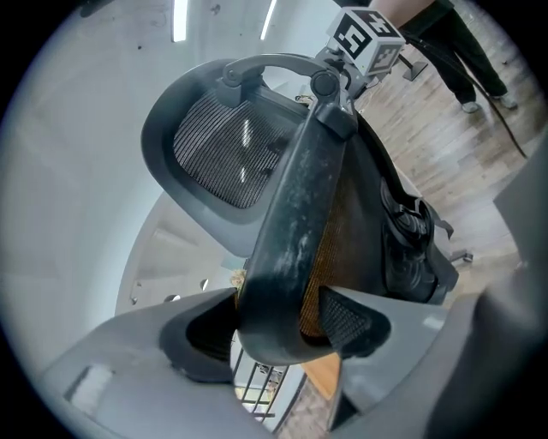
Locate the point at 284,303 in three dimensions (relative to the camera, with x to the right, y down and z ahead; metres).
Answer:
(0.007, 0.068, 0.096)

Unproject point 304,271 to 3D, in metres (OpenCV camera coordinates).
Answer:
(0.023, 0.040, 0.099)

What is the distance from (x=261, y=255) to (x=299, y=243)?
3.1 centimetres

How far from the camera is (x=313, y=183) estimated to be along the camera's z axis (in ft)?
0.344

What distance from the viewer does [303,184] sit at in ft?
0.341

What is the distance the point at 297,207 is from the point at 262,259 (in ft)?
0.164

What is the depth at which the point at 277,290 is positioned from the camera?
9.7 centimetres

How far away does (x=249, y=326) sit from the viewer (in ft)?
0.305

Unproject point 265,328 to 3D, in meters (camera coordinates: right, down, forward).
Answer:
(-0.009, 0.094, 0.094)

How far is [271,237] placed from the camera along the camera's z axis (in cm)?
9.9

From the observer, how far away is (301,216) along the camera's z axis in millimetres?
102

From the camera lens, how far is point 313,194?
0.342 ft

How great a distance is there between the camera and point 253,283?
9.6cm

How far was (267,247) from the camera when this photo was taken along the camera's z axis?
9.9 cm
